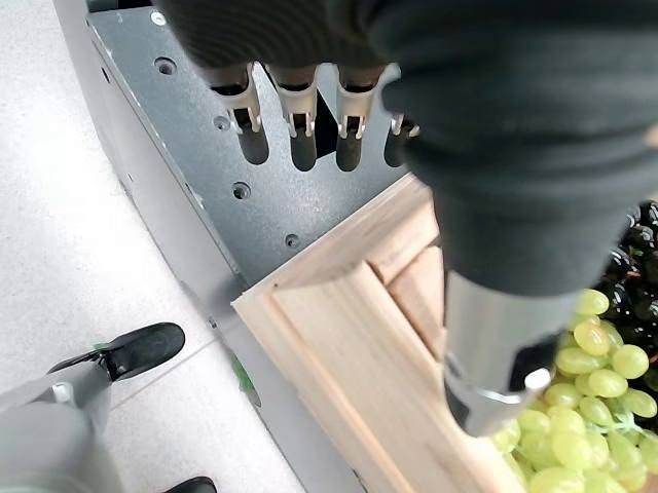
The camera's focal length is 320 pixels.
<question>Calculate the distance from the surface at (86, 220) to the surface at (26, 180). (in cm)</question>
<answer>12.0 cm.</answer>
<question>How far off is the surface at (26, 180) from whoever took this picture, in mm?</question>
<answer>594 mm.</answer>
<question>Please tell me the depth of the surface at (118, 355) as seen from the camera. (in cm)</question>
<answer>49.6 cm.</answer>
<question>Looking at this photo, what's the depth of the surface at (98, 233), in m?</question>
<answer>0.628 m.</answer>
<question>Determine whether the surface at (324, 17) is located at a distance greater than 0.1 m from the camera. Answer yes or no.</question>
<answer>No.</answer>
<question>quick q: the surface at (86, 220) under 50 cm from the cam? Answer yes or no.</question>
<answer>No.</answer>
